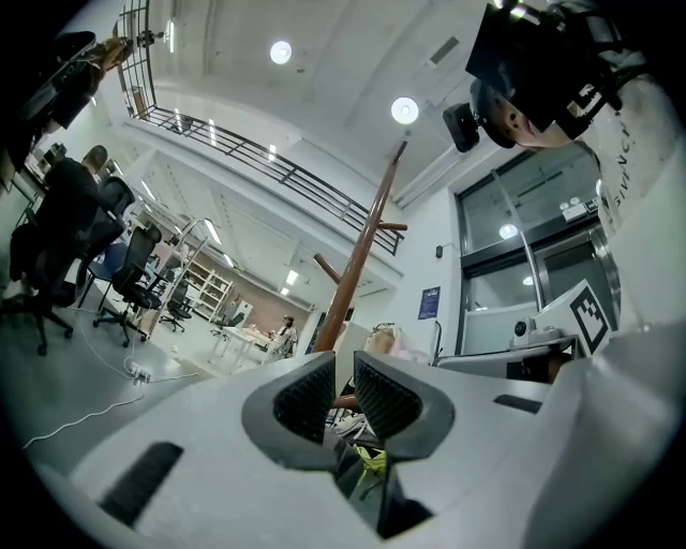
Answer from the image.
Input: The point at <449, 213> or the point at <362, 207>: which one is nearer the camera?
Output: The point at <449, 213>
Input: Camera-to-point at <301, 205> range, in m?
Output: 2.49m
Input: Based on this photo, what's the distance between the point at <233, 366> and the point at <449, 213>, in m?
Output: 5.41m
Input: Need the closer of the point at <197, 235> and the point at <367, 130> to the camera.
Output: The point at <197, 235>
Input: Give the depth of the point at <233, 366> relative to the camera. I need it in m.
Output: 2.85m
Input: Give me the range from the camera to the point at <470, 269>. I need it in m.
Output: 2.11m
